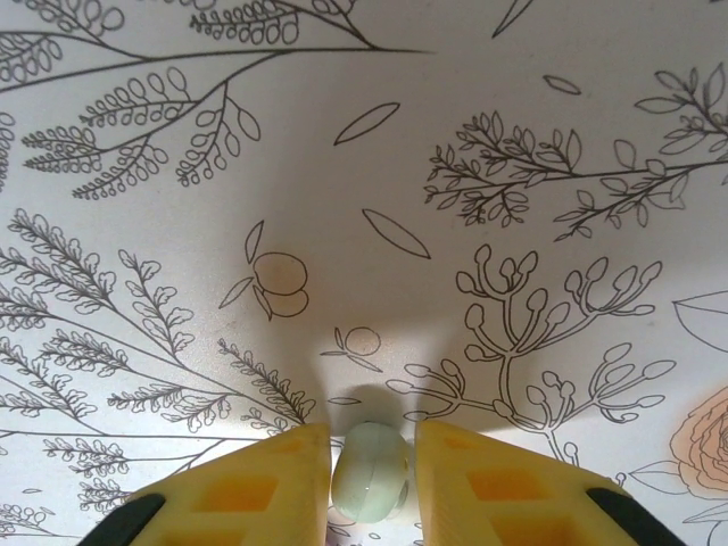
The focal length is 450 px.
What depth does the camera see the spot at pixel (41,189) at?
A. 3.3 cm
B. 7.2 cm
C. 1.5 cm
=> B.
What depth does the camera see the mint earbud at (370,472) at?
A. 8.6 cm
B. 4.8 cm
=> A.
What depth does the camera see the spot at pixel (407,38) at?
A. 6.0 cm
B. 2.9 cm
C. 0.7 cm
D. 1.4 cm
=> A.
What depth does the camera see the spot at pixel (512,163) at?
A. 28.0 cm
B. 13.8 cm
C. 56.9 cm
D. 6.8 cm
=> D.
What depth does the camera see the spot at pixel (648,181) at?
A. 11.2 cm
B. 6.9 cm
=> B.
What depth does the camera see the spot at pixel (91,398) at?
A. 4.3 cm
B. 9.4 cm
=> B.
